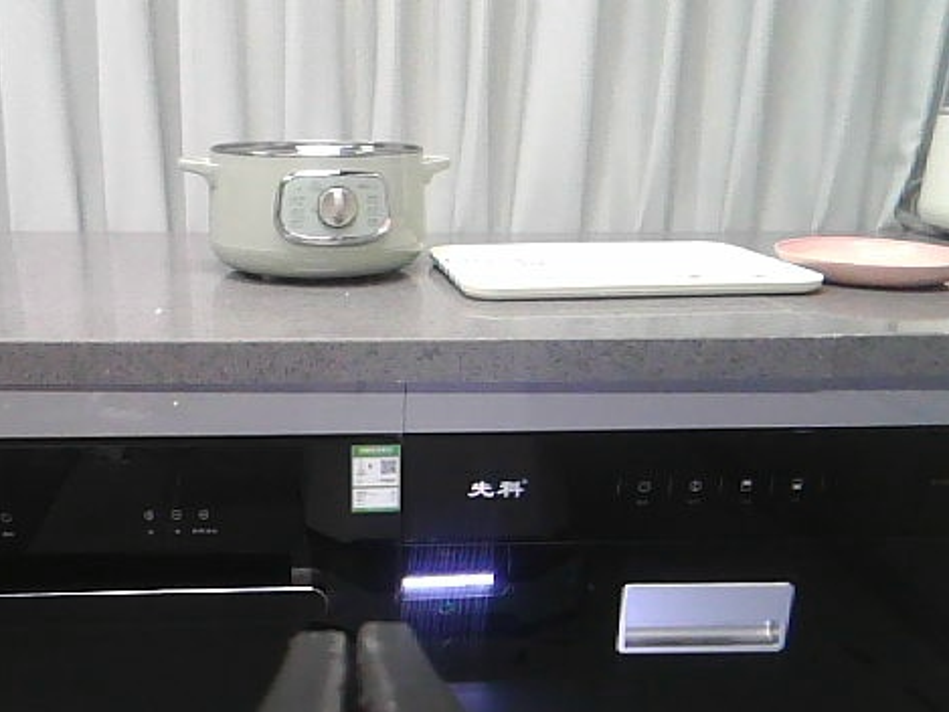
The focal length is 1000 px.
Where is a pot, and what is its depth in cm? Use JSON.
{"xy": [298, 207], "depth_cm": 101.4}
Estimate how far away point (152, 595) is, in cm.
90.6
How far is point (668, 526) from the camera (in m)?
0.934
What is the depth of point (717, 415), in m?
0.895
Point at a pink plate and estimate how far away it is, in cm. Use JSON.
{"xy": [860, 261], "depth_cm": 111.9}
